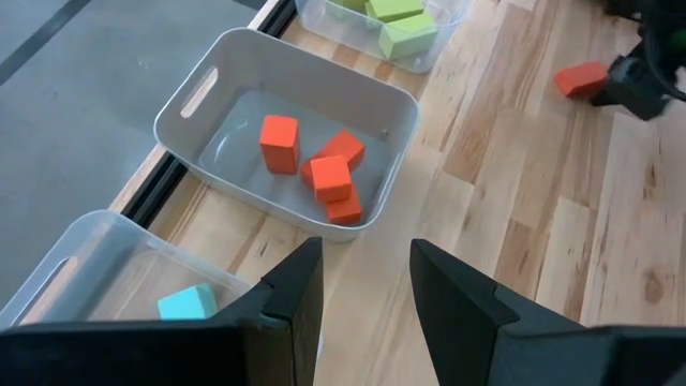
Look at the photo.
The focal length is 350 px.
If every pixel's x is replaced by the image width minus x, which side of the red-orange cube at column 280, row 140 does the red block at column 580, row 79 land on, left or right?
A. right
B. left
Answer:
B
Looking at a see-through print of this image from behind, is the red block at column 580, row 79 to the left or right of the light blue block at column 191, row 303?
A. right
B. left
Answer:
B
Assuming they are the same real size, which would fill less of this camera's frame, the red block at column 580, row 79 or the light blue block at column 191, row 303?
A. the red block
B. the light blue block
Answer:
A
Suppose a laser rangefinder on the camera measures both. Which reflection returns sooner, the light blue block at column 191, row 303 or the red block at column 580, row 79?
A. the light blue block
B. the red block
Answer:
A
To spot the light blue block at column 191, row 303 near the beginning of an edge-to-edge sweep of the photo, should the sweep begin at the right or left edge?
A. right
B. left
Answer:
B
